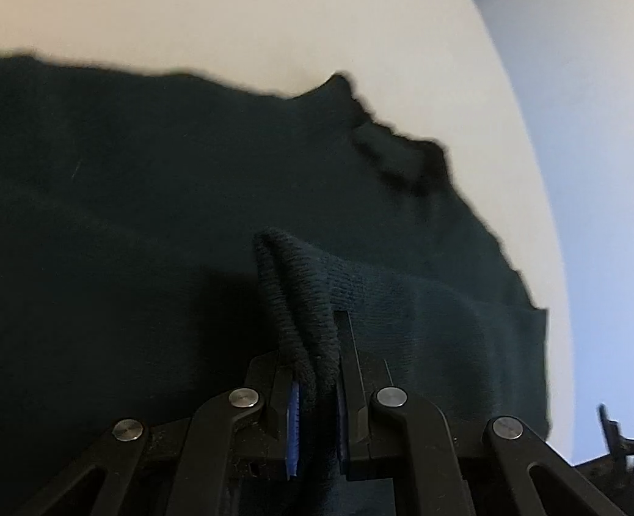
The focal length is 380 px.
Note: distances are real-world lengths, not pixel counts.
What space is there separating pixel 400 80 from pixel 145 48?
250mm

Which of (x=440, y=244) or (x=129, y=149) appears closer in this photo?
(x=129, y=149)

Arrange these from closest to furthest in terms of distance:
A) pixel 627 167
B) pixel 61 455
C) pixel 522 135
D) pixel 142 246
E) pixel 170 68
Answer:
1. pixel 61 455
2. pixel 142 246
3. pixel 170 68
4. pixel 522 135
5. pixel 627 167

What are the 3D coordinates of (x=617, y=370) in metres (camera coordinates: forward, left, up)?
(1.067, -1.160, -0.463)

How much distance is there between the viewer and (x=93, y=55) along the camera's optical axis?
12.8 centimetres

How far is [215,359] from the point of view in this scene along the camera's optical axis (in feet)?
0.395

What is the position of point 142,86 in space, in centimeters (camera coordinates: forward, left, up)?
(12.0, 6.6, 6.4)

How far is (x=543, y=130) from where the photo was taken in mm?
1494

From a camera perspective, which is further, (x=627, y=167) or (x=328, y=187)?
(x=627, y=167)

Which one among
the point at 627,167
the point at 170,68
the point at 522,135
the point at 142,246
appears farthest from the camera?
the point at 627,167

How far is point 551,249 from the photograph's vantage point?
60.0cm

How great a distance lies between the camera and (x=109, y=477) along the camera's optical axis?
0.176ft

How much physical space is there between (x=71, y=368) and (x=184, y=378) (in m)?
0.037

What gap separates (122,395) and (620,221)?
5.558ft

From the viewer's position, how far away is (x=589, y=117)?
1316 millimetres

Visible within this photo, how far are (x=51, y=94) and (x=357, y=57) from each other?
25.2cm

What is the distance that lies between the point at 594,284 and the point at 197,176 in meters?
1.594

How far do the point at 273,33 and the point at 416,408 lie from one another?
0.765 feet

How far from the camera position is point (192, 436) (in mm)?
66

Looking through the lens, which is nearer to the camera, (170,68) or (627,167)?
(170,68)

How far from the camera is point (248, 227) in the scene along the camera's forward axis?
14.7 cm

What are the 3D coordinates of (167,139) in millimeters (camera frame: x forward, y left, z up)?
(127, 56, 43)

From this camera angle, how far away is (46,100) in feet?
0.296
